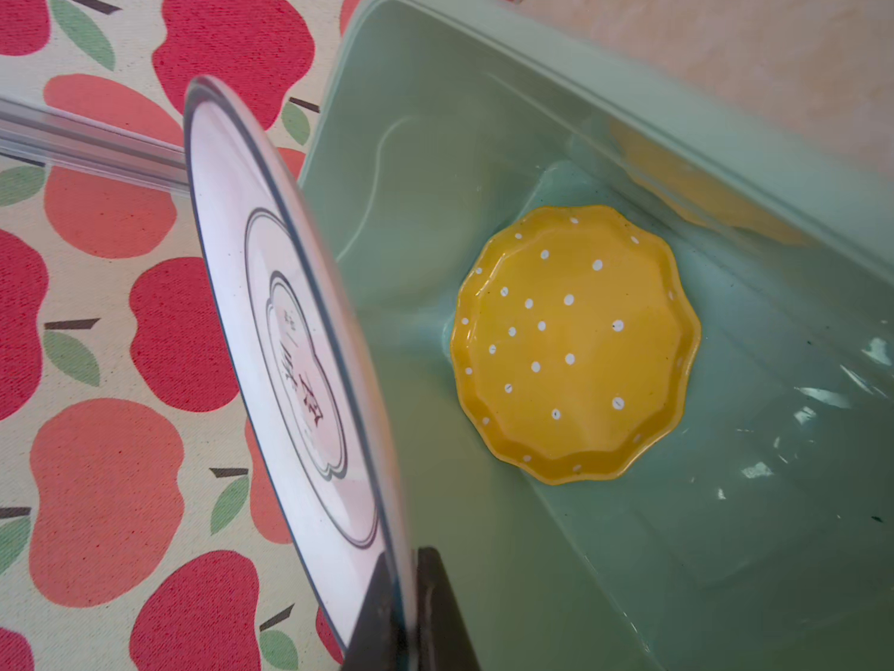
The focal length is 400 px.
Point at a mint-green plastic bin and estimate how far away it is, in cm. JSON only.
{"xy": [752, 578], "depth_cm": 23.1}
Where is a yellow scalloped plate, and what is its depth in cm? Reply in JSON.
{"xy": [577, 334], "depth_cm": 29.8}
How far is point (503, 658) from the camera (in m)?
0.219
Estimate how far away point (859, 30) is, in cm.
20.7
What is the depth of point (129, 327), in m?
0.463
